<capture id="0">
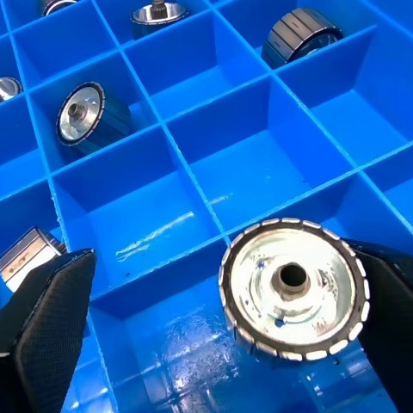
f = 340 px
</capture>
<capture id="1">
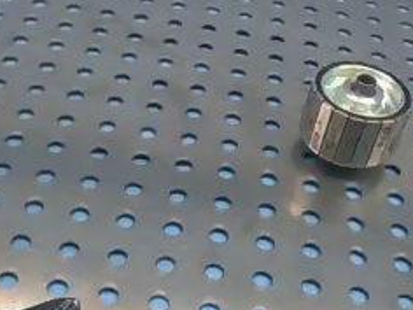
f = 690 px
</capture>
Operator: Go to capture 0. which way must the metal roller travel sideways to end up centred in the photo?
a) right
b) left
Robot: b
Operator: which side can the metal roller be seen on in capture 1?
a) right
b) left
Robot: a
